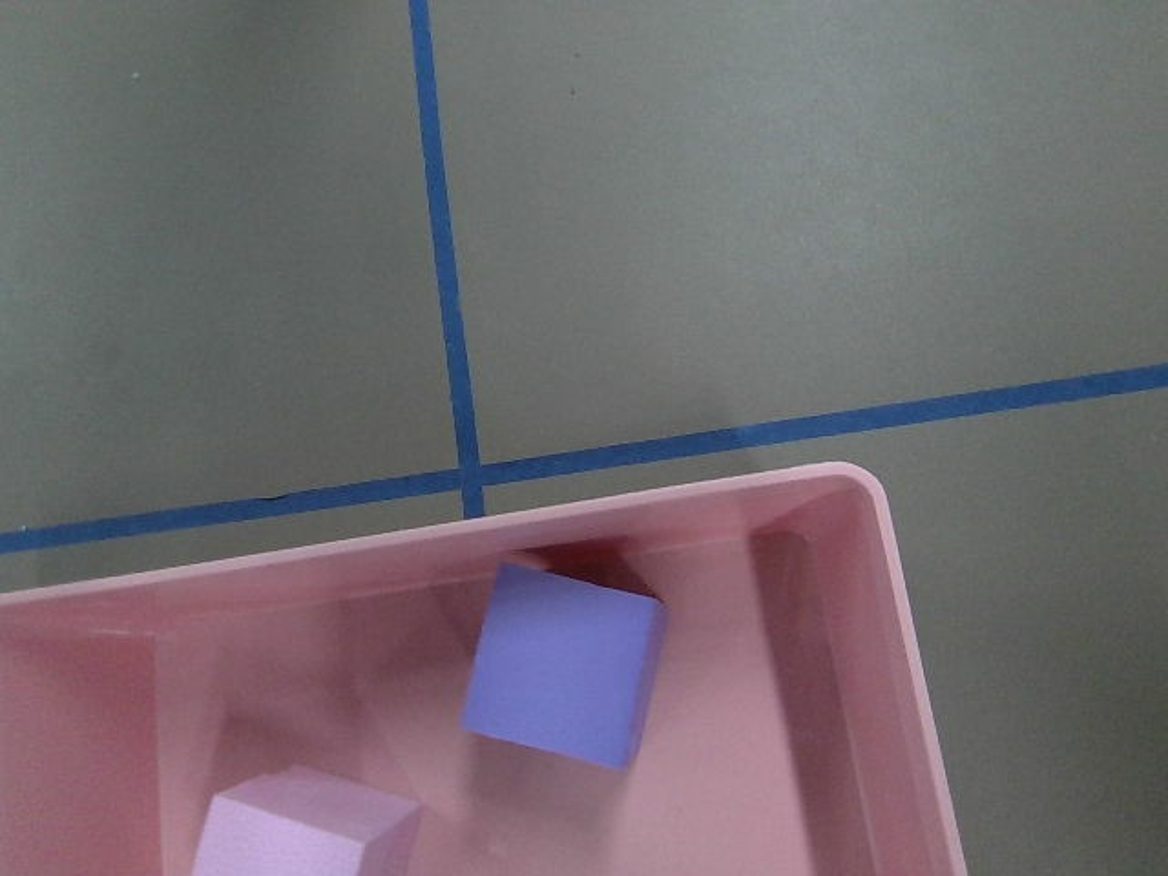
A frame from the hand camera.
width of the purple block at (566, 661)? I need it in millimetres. 64 millimetres wide.
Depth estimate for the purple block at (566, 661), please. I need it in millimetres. Its depth is about 304 millimetres.
